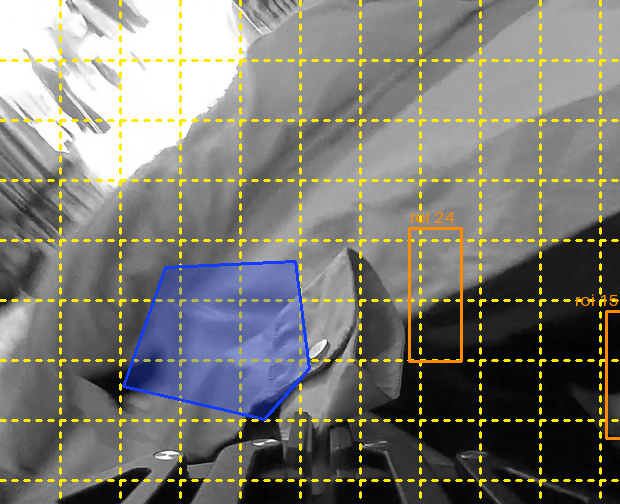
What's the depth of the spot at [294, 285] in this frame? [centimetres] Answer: 31.2
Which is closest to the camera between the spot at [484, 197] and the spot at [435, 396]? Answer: spot at [435, 396]
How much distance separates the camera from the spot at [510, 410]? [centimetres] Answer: 15.0
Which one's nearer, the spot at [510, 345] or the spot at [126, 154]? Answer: spot at [510, 345]
